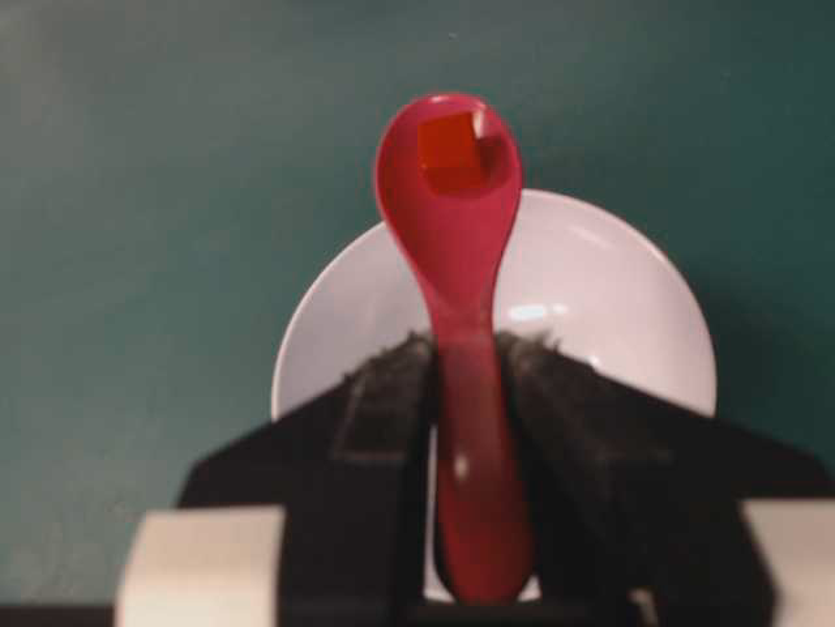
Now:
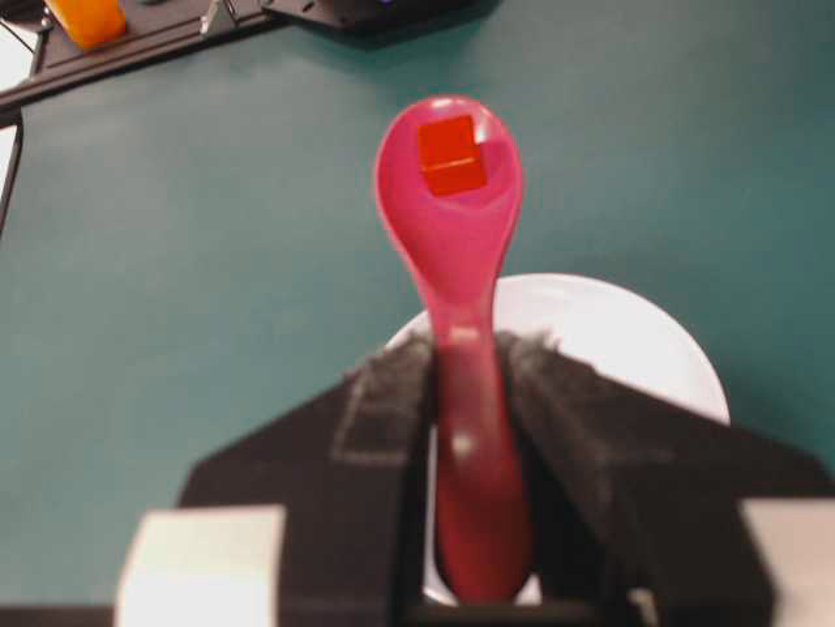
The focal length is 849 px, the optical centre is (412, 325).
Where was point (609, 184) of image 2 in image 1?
[571, 73]
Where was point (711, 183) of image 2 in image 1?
[687, 68]
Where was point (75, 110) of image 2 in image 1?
out of view
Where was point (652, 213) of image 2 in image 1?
[621, 106]
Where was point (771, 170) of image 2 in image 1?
[756, 50]
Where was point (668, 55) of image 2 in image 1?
out of view
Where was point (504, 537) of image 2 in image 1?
moved
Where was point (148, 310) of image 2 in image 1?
[52, 238]
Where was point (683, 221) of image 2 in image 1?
[655, 114]
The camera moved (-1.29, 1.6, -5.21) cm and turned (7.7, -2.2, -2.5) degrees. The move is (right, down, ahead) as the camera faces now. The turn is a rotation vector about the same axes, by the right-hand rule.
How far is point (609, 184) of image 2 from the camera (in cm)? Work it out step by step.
Same point in image 1: (571, 73)
Lens distortion: small
Without the rotation = (571, 73) rotated by (-7.7, 2.2, 2.5) degrees = (608, 199)
Disparity in y = 199 - 184 = 15 px
Pixels from centre = 199 - 325 = -126 px
Depth = (focal length · move down - pixels from centre · move ahead) / disparity = (849 · 1.6 - (-126) · (-5.21)) / 15 = (1358.4 - 656.46) / 15 = 701.94 / 15 = 46.8 cm
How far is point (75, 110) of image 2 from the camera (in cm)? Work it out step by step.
Same point in image 1: out of view, so can't triangulate
Depth ≈ 63.5 cm
